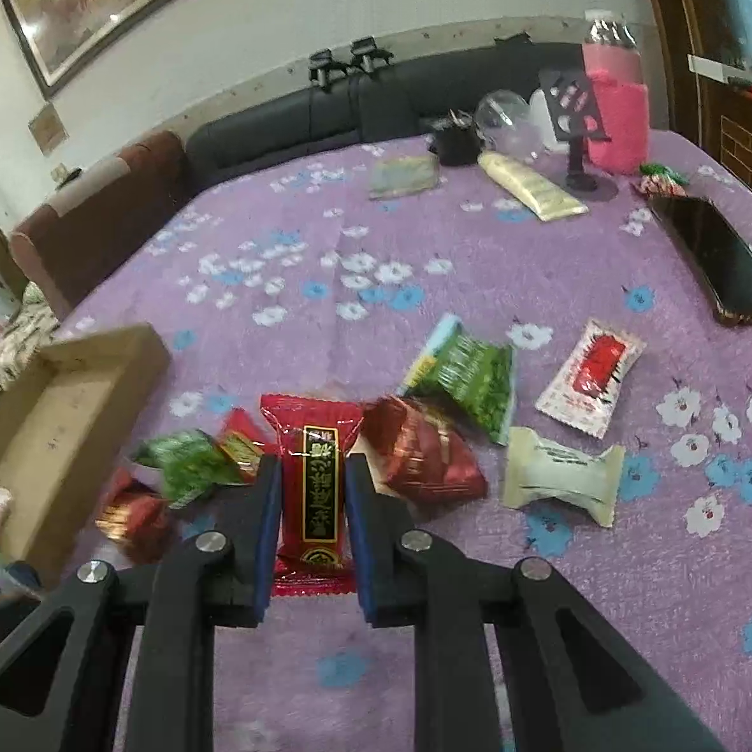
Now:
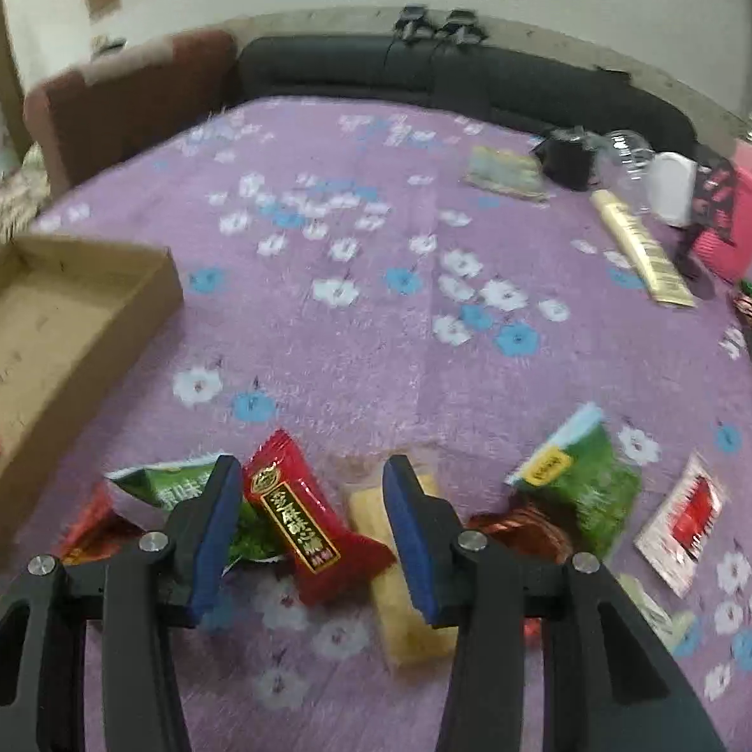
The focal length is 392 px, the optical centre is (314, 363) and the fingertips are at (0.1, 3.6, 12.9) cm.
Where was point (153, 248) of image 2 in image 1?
[138, 325]
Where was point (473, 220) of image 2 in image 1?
[372, 227]
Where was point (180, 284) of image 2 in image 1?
[165, 347]
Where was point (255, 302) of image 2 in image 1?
[217, 341]
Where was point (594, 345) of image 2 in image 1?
[478, 277]
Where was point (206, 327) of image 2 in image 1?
[187, 368]
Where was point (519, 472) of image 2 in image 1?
[403, 382]
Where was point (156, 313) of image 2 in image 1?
[152, 371]
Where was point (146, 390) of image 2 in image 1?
[154, 417]
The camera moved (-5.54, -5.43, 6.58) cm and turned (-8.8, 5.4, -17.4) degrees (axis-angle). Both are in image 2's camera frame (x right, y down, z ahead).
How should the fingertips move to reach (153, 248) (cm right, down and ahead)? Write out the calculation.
In image 1: (138, 325)
Lens distortion: noticeable, but triangulation still works here
With the camera's turn undone = (138, 325) rotated by (8.8, -5.4, 17.4) degrees = (115, 198)
Shift in y = 198 - 248 = -50 px
Pixels from centre = 198 - 363 = -165 px
Depth = (focal length * move down - pixels from centre * move ahead) / shift = (392 * (-5.43) - (-165) * 6.58) / (-50) = (-2128.56 - (-1085.7)) / (-50) = -1042.86 / (-50) = 20.9 cm
Right of the camera ~ -9.4 cm
Down from the camera ~ -6.7 cm
Offset = (right, down, depth) - fingertips = (-9.4, -6.7, 20.9) - (0.1, 3.6, 12.9) = (-9.5, -10.3, 8.0) cm
Between the fingers? no
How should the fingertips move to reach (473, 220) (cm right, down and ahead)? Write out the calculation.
In image 1: (372, 227)
Lens distortion: too large to triangulate
Estimated depth ~ 27.3 cm
Right of the camera ~ 12.4 cm
Down from the camera ~ -11.1 cm
Offset = (right, down, depth) - fingertips = (12.4, -11.1, 27.3) - (0.1, 3.6, 12.9) = (12.3, -14.7, 14.4) cm
Between the fingers? no
